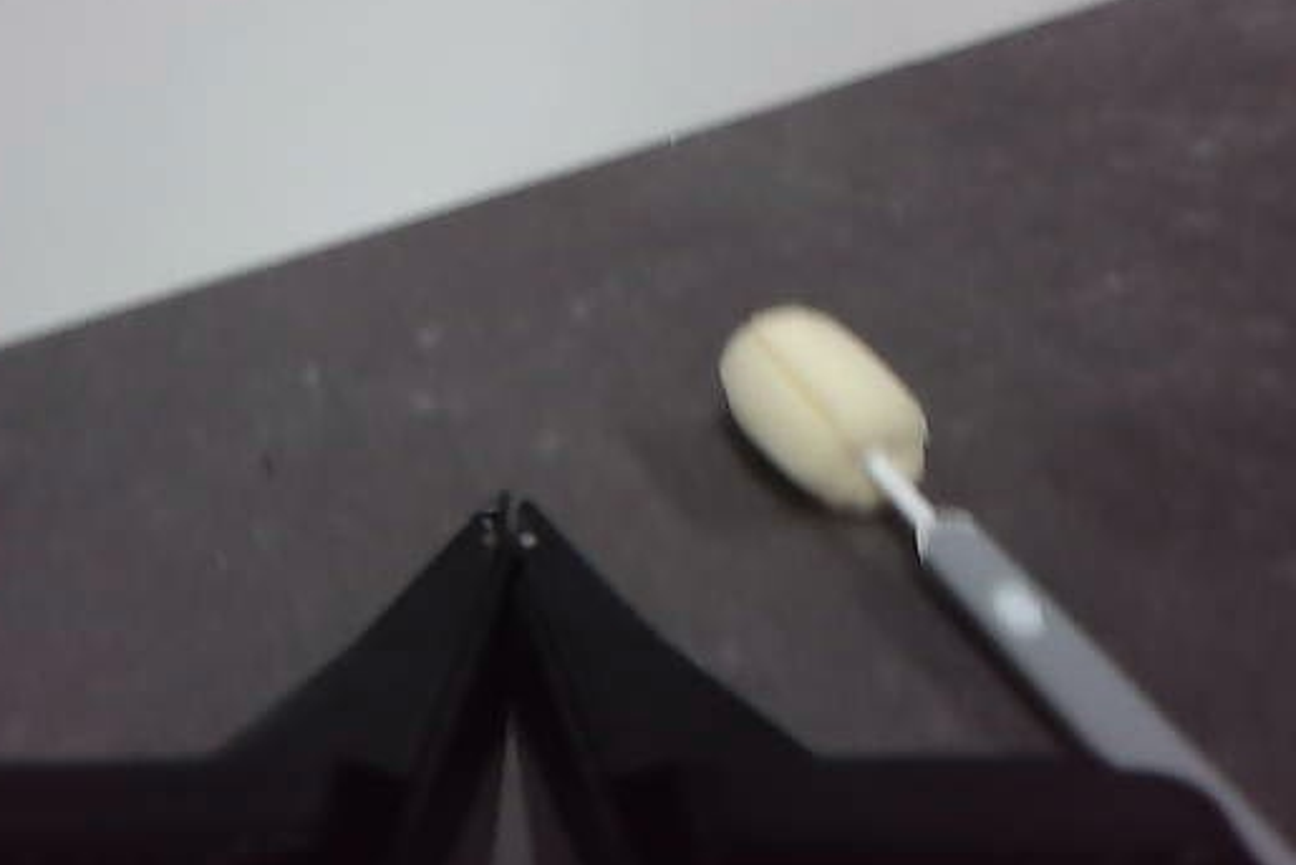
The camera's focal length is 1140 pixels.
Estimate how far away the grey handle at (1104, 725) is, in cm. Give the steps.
Physical span ≈ 1.9 cm
Endpoints: (1086, 743), (1138, 692)
Span in pixels = sqrt((1138 - 1086)^2 + (743 - 692)^2) = 73 px
Depth = focal length * physical span / span in pixels = 1140 * 1.9 / 73 = 29.7 cm
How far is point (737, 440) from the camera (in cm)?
45.7
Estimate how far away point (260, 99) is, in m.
0.71
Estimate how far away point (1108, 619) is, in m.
0.33
